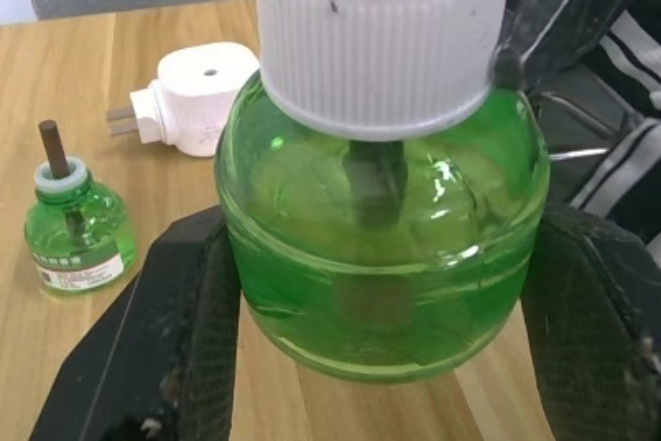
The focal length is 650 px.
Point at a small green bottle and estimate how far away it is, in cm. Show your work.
Pixel: (81, 237)
Opposite edges: (42, 123), (97, 287)
Apparent size = √((97 − 42)² + (287 − 123)²) = 173 px
True size ≈ 7.3 cm
Depth = focal length × true size ÷ apparent size = 650 × 7.3 ÷ 173 = 27.4 cm
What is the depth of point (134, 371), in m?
0.06
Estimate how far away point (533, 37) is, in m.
0.07
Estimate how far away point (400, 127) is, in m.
0.06
